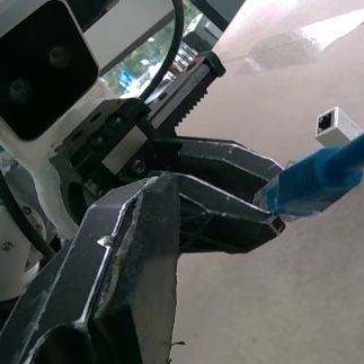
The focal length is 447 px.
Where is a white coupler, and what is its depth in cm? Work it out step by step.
Pixel: (330, 126)
Opposite edges: (320, 143), (347, 116)
Apparent size = sqrt((347 - 320)^2 + (143 - 116)^2) = 38 px
Physical size: about 2.5 cm
Depth = focal length * physical size / apparent size = 447 * 2.5 / 38 = 29.4 cm
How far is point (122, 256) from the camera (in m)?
0.066
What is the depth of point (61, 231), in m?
0.186
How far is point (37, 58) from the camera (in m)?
0.154
